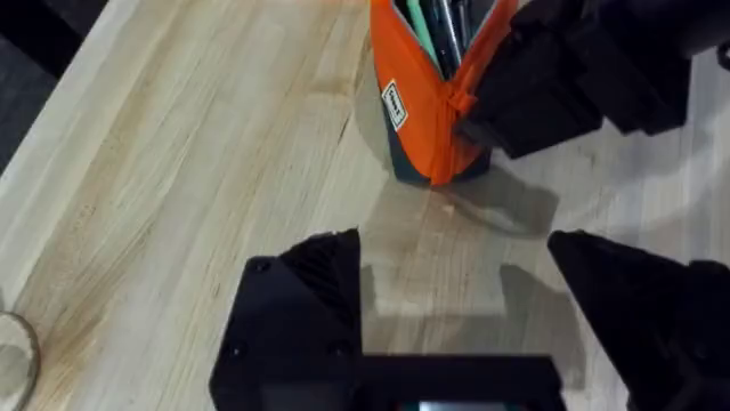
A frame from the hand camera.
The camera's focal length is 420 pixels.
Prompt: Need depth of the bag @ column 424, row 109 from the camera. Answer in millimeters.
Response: ~291 mm.

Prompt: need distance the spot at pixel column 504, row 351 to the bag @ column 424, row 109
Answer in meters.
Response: ~0.182 m.

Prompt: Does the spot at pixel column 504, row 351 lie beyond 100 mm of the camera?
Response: Yes.

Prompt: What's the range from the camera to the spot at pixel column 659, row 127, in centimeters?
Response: ~17.2 cm.

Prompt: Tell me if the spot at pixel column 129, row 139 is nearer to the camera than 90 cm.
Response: Yes.

